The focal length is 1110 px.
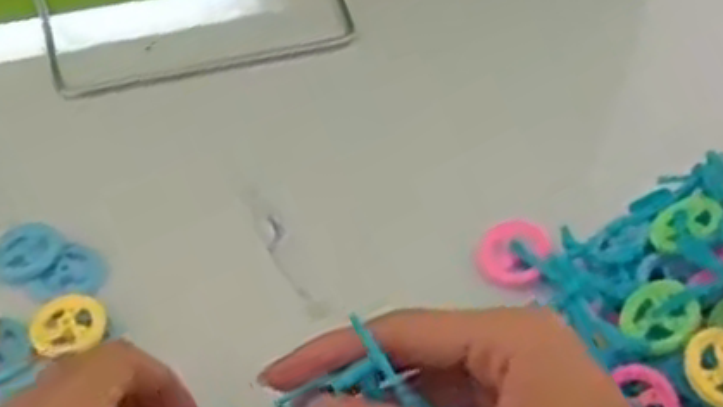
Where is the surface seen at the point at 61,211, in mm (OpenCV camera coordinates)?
(-132, 3, 487)

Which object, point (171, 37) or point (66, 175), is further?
point (171, 37)

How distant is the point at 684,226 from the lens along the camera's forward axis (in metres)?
0.444

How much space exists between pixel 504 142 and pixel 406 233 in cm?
6.5

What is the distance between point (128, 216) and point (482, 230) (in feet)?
0.505

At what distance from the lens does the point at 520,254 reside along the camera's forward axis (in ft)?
1.513

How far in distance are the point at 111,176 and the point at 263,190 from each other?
0.069 m

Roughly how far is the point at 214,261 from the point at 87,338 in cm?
6.6

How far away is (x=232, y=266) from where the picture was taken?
471 millimetres

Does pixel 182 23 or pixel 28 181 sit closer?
pixel 28 181

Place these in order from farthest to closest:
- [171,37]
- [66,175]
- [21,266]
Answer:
[171,37] > [66,175] > [21,266]

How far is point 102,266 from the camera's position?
17.94 inches

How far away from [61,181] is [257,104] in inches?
3.80

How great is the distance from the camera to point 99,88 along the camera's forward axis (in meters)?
0.526

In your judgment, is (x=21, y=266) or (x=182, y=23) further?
(x=182, y=23)

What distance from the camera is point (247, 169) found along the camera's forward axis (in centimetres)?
49.9

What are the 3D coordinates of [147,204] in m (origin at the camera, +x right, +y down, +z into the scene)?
(-0.094, 0.000, 0.490)

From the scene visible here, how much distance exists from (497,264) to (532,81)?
10.9 centimetres

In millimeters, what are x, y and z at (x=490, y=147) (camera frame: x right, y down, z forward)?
(58, -25, 504)

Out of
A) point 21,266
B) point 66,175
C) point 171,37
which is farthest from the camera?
point 171,37

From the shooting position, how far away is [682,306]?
40.9 centimetres

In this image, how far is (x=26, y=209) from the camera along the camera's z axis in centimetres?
48.7

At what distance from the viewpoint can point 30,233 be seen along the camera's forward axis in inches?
18.37
